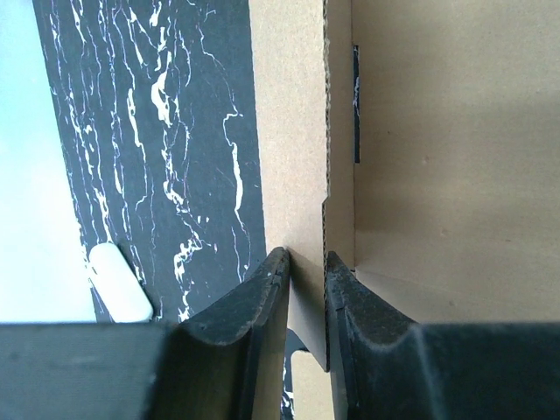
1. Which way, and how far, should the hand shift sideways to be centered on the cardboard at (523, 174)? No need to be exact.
right 9 centimeters
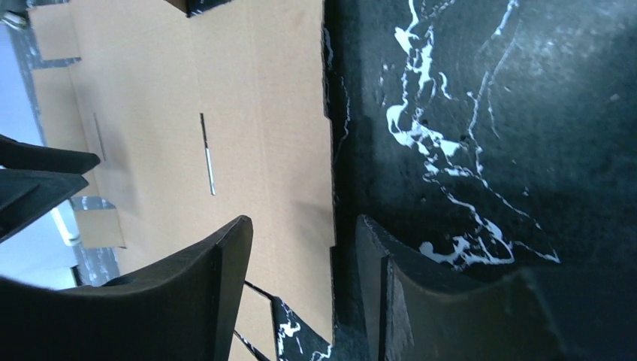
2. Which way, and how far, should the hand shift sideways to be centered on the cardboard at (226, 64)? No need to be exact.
left 5 centimeters
